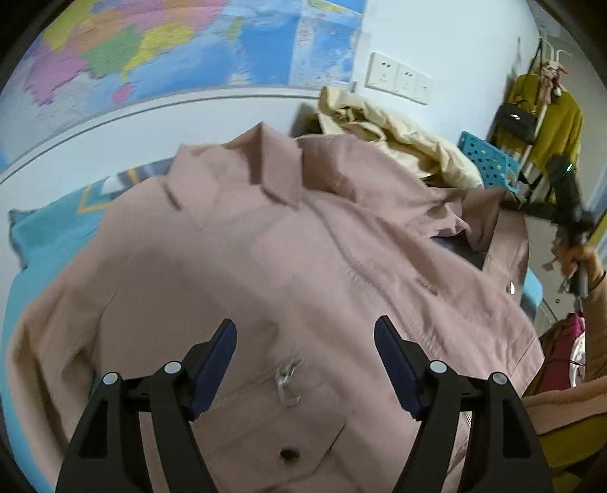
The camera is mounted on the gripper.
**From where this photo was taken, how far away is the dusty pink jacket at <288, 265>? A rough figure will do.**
23 cm

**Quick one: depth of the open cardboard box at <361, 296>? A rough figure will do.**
can't see any open cardboard box

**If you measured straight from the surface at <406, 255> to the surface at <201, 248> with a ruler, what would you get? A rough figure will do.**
24 cm

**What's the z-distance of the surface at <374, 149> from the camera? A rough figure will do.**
30 cm

